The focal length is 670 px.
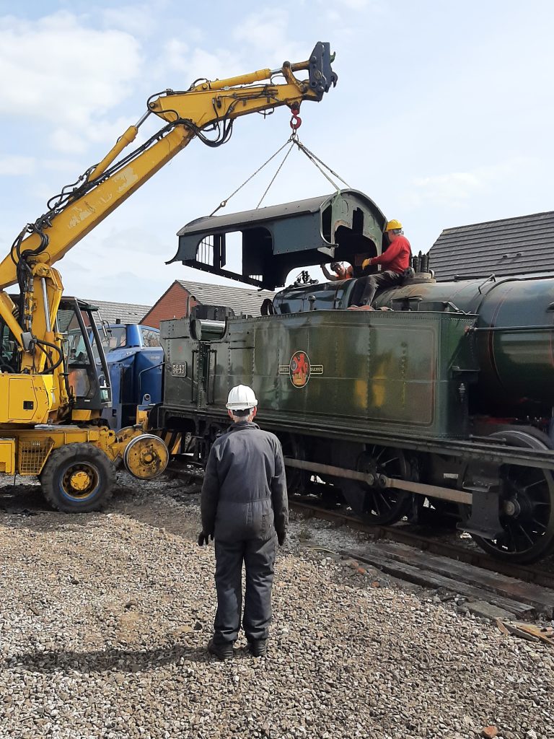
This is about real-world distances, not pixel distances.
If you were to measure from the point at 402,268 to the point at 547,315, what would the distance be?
2231 millimetres

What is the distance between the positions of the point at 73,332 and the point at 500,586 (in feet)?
22.8

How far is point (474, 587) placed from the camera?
562cm

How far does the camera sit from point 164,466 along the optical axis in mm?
9188

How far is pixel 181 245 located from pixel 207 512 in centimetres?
681

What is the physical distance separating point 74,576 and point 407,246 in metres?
5.26

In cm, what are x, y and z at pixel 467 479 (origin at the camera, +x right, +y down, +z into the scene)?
(181, 105, 636)

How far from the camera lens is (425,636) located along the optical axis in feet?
14.9

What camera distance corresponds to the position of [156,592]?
5.30 meters

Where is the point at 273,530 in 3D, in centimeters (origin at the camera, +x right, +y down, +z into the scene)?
(-3, 104, 430)

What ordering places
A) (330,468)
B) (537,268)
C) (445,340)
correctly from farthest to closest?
1. (537,268)
2. (330,468)
3. (445,340)

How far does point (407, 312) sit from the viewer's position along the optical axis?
22.2 feet

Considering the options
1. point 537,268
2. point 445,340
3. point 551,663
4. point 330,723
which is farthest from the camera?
point 537,268

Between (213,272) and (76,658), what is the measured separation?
7.20m

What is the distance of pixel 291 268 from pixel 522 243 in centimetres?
714

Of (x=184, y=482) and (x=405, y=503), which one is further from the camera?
(x=184, y=482)

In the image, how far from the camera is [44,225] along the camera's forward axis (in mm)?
8984

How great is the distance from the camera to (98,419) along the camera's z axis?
30.3 ft

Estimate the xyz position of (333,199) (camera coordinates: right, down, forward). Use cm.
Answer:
(72, -215, 845)

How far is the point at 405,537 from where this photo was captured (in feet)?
23.0

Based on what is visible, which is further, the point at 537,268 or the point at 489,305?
the point at 537,268

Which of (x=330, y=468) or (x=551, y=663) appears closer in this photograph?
(x=551, y=663)

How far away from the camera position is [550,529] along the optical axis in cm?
577
